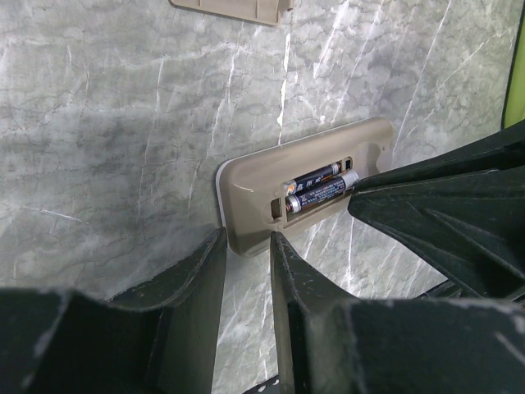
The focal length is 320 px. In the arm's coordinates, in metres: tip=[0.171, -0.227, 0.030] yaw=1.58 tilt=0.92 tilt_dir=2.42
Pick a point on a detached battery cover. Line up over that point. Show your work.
Detached battery cover: pixel (268, 14)
Where the gripper would land: (247, 236)
Offset right in the image ≈ 0.023 m
Offset up in the image ≈ 0.102 m
Image right, in the arm's axes = (cos(yaw), sin(yaw)) = (cos(1.58), sin(1.58)) = (-0.009, 1.000)
Image up, in the arm's axes = (-sin(yaw), cos(yaw)) = (-1.000, -0.009)
Move = offset right · image right + offset up · image up = 0.023 · (-0.009, 1.000) + 0.102 · (-1.000, -0.009) = (-0.102, 0.022) m
Target = tip + move = (0.171, -0.227) + (-0.102, 0.022) = (0.069, -0.205) m
Distance to move = √((-0.102)² + 0.022²) = 0.104 m
Lined up before moving (within 0.02 m)? 0.104 ≥ 0.02, so no
